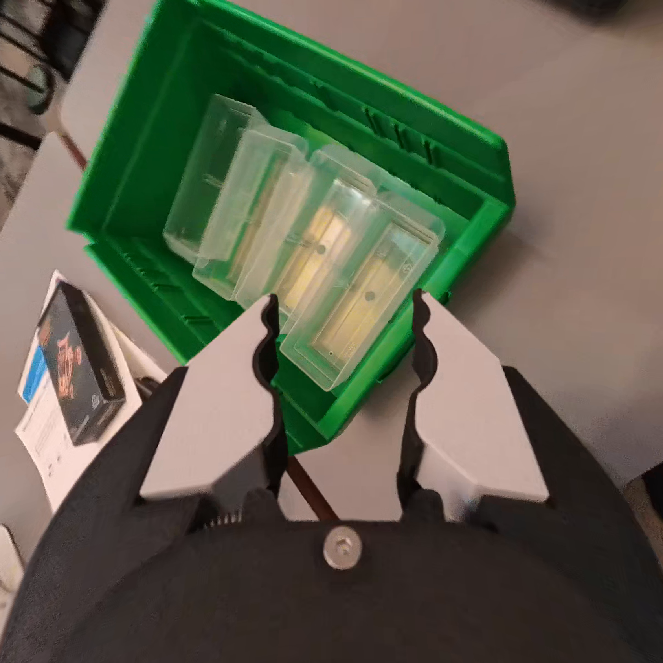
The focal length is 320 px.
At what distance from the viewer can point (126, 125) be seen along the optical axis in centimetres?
27.0

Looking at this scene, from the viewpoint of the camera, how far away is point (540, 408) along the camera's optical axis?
76 millimetres

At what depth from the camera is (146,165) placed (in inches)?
11.73

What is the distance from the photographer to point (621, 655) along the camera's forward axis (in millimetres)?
39

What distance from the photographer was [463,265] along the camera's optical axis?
194mm

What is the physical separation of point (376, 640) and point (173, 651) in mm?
26

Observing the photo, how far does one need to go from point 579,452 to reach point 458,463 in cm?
2.7

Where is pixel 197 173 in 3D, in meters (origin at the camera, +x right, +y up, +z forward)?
(-0.131, 0.156, 0.317)

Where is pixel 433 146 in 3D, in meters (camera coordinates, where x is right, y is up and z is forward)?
(0.058, 0.105, 0.176)

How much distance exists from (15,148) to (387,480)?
2.698 metres

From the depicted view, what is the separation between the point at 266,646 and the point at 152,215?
1.216 feet

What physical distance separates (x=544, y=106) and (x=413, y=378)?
21.8 cm

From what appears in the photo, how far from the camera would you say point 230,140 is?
1.051 ft

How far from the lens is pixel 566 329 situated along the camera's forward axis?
0.211 metres

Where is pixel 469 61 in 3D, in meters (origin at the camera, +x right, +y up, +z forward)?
(0.107, 0.207, 0.235)

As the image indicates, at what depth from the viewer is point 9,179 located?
6.259 ft

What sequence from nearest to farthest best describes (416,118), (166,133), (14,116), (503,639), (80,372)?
1. (503,639)
2. (416,118)
3. (166,133)
4. (80,372)
5. (14,116)

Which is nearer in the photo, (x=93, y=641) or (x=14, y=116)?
(x=93, y=641)

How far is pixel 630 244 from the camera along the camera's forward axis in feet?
0.640

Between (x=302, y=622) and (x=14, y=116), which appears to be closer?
(x=302, y=622)

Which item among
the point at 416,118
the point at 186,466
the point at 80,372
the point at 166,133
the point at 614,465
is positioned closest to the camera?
the point at 186,466

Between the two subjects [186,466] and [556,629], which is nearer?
[556,629]

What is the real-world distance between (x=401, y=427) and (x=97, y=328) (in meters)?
0.399
